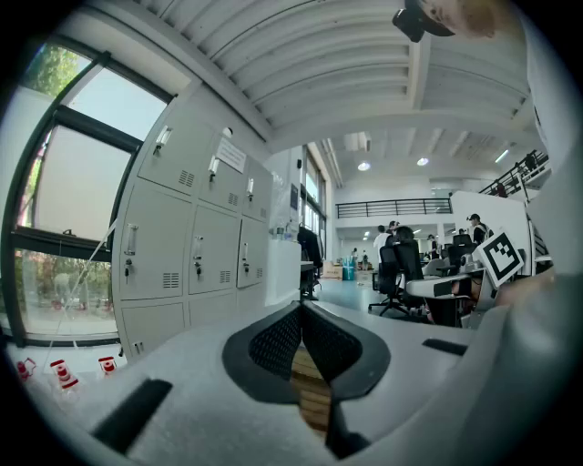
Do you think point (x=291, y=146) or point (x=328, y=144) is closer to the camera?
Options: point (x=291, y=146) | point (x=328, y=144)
point (x=291, y=146)
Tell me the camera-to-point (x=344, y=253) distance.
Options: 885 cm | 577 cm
577 cm
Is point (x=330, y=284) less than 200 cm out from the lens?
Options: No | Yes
No
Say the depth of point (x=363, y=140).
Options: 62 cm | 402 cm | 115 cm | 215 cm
402 cm
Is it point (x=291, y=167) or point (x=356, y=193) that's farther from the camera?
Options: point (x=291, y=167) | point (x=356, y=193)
point (x=356, y=193)
